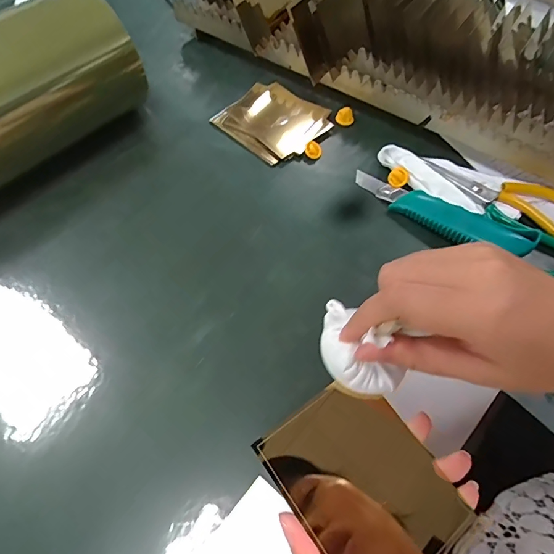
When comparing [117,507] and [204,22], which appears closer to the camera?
[117,507]

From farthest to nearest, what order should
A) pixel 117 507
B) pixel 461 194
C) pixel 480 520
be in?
pixel 461 194 → pixel 480 520 → pixel 117 507

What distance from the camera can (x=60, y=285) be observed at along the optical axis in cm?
35.7

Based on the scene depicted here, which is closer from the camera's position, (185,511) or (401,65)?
(185,511)

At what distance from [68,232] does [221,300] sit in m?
0.16

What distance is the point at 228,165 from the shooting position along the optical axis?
0.43 m

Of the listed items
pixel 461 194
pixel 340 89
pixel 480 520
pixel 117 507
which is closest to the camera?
pixel 117 507

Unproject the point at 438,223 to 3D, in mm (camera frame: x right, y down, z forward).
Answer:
(153, -51, 376)

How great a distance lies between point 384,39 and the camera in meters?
0.41

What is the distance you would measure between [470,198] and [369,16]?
0.693ft

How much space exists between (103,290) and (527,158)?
42.7 cm

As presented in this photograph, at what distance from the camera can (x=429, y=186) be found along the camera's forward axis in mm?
402

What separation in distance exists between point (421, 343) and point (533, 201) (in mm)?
295

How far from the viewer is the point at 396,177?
40.5cm

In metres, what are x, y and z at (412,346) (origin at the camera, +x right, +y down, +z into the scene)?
(0.071, 0.036, 0.208)

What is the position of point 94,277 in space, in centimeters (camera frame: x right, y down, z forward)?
(-16.7, 0.0, 36.4)

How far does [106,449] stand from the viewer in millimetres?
315

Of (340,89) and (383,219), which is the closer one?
(383,219)

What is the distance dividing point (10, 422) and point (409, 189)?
0.41m

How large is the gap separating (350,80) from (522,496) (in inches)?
17.59

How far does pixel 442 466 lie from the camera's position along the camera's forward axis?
0.722 ft

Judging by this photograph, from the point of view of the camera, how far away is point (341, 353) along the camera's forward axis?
229mm

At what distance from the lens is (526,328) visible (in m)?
0.18
